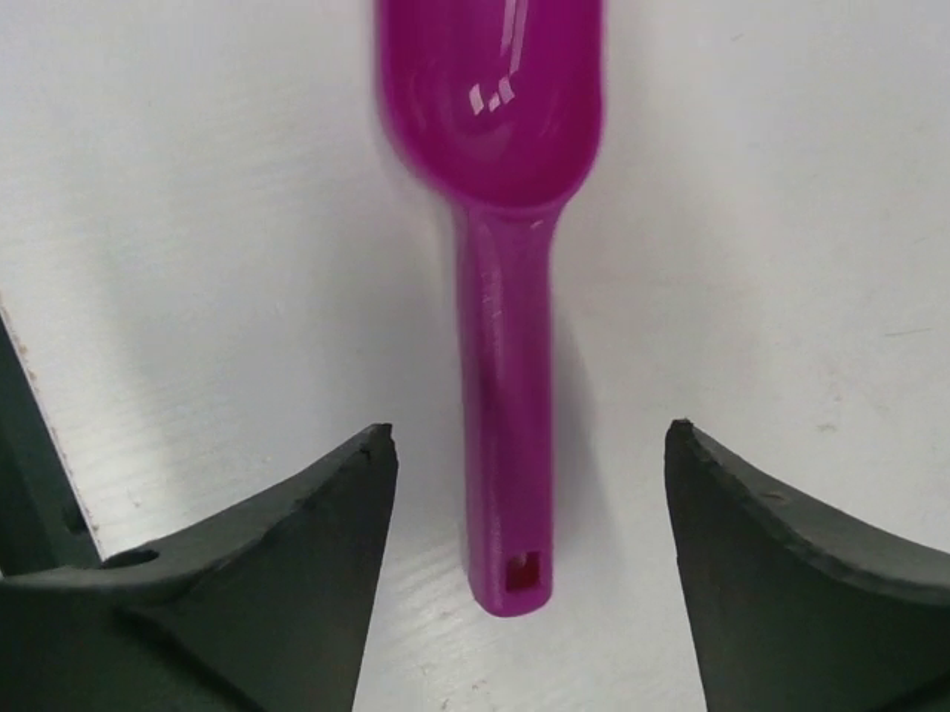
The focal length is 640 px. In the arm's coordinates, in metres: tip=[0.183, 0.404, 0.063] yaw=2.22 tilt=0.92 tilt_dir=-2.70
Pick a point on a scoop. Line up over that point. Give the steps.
Scoop: at (493, 97)
Going straight down, the gripper lands at: (510, 430)
Gap right in the picture ≈ -0.007 m
Gap up in the picture ≈ 0.084 m
Picture right, in the arm's axes = (cos(yaw), sin(yaw)) = (cos(2.22), sin(2.22)) = (-0.605, 0.797)
Picture up, in the arm's axes = (-sin(yaw), cos(yaw)) = (-0.797, -0.605)
Move = gap right × picture right + gap up × picture up = -0.007 × (-0.605, 0.797) + 0.084 × (-0.797, -0.605) = (-0.063, -0.056) m
New position = tip + move = (0.183, 0.404) + (-0.063, -0.056) = (0.120, 0.348) m
Distance to move = √((-0.063)² + (-0.056)²) = 0.084 m
Lined up before the move (within 0.02 m)? 0.084 ≥ 0.02, so no
